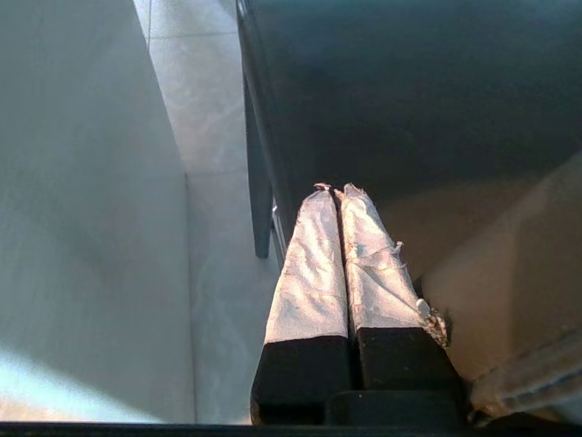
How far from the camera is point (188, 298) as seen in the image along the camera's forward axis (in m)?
0.846

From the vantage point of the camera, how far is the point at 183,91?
121.9cm

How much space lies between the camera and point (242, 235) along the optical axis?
37.50 inches

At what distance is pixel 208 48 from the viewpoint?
1349mm

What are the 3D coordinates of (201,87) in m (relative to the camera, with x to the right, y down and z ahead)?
(-0.276, -0.407, 1.234)

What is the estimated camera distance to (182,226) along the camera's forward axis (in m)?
0.889

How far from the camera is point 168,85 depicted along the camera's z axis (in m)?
1.229

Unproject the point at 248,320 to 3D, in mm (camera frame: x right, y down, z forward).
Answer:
(-88, 216, 836)

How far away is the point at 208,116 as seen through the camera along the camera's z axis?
1.168 meters

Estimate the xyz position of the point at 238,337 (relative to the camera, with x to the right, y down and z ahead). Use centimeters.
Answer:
(-10.7, 24.6, 81.3)

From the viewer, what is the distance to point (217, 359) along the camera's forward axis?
783mm

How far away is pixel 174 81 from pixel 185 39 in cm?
22.2

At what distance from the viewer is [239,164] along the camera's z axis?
1071mm
